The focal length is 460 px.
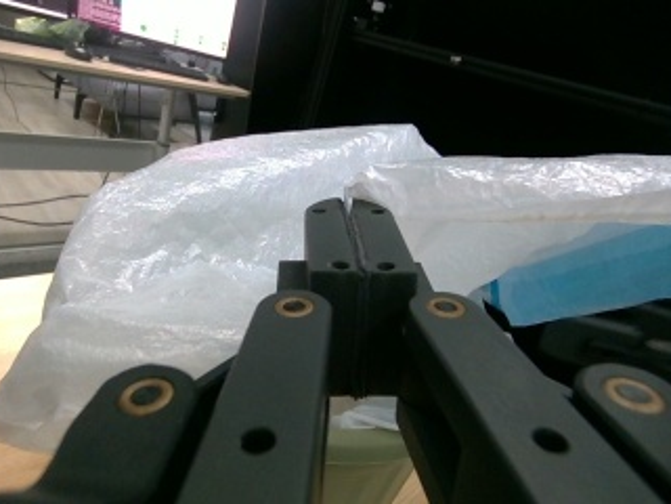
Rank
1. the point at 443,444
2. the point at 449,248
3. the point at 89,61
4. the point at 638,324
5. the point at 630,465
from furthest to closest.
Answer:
the point at 89,61 > the point at 638,324 > the point at 449,248 > the point at 443,444 > the point at 630,465

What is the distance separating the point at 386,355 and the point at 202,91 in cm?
171.9

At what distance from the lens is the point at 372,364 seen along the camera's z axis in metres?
0.09

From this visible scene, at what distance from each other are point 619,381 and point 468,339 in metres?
0.02

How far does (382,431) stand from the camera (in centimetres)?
17.5

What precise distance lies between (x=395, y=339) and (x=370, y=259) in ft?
0.05

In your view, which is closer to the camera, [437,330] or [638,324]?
[437,330]

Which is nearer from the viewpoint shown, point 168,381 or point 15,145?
point 168,381

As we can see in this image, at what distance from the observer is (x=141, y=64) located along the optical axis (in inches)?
62.80

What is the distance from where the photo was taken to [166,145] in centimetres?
203.0

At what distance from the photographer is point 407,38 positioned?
4.643 feet

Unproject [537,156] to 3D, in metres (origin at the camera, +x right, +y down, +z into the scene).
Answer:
(0.520, -0.246, 1.190)

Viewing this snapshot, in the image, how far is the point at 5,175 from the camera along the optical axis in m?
2.15

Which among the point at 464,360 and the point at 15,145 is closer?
the point at 464,360

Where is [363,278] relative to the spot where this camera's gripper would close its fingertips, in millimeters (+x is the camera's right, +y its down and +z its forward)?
(5, 10, -20)

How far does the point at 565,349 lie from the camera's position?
0.26 metres

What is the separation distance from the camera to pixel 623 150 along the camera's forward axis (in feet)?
3.46

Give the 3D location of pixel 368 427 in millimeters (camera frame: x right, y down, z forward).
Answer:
(12, 67, 175)

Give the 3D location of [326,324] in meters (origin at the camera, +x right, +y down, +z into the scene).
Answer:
(-0.002, 0.012, 0.073)

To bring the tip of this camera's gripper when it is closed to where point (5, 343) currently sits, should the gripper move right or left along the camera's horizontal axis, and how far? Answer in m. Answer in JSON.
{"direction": "left", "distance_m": 0.309}

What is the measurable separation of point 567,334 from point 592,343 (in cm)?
1.4

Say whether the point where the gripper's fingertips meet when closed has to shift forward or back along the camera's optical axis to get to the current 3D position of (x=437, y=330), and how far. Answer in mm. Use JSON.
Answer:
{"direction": "back", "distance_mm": 36}

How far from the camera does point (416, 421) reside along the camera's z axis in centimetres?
8.1

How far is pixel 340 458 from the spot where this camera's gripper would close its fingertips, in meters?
0.10

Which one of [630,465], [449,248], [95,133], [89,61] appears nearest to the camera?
[630,465]

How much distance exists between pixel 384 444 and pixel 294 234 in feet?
0.28

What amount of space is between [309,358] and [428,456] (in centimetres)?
2.8
